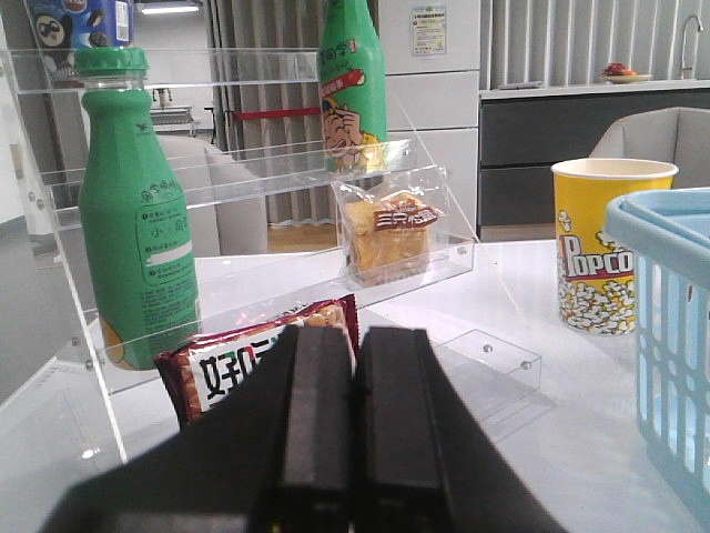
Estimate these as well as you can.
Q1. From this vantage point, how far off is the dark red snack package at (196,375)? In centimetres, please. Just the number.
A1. 33.1

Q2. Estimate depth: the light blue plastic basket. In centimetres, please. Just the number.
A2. 31.4

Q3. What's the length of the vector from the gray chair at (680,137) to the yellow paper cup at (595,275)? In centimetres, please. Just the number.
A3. 125.5

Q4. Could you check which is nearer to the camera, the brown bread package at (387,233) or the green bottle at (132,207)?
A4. green bottle

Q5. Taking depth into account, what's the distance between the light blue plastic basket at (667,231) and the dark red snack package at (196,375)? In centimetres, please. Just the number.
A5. 28.9

